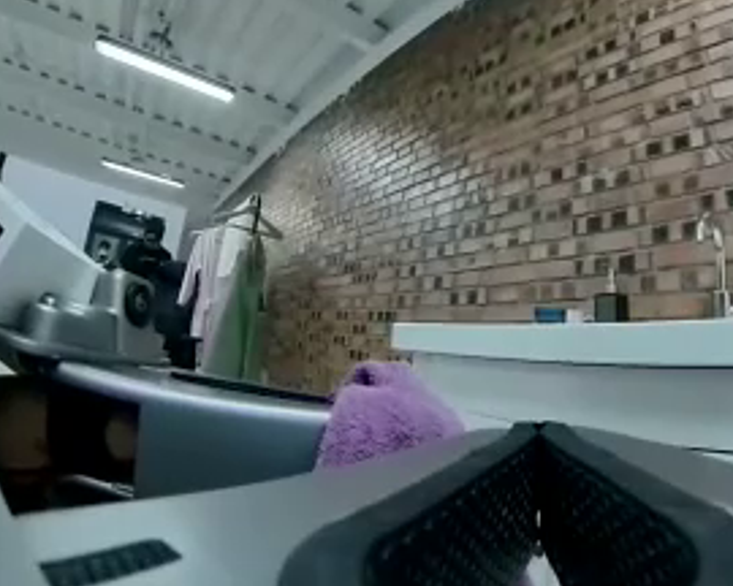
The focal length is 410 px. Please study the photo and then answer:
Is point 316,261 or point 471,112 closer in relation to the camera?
point 471,112

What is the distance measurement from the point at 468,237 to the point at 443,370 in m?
0.802

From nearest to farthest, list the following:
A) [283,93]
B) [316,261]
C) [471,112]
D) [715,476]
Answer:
1. [715,476]
2. [471,112]
3. [316,261]
4. [283,93]

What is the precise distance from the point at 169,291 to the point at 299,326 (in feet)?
3.797

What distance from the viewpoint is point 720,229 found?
0.667 meters

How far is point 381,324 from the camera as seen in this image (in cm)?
186.5

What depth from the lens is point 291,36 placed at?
3.002 meters

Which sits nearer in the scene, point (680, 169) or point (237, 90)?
point (680, 169)

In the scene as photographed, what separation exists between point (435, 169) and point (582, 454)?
171.3 cm

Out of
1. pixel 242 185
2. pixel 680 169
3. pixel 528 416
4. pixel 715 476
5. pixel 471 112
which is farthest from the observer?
pixel 242 185

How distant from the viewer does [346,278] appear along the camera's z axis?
225.5 cm

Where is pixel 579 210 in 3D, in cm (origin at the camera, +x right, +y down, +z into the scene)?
(58.5, -22.7, 102.7)

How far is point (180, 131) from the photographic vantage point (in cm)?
502.1

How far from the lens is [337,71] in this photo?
3.176 metres

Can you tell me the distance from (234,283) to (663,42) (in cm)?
232.2

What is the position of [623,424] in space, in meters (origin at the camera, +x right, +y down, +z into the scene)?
(0.297, 0.176, 0.432)

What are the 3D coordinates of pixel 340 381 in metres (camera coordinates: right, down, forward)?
(-0.133, 0.430, 2.129)

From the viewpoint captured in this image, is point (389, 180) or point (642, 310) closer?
point (642, 310)

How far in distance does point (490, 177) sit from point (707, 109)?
0.787m

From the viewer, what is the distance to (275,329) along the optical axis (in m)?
3.117

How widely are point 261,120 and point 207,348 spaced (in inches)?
117.42

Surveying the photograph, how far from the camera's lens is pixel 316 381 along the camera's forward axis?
2392 millimetres

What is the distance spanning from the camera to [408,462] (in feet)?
0.321
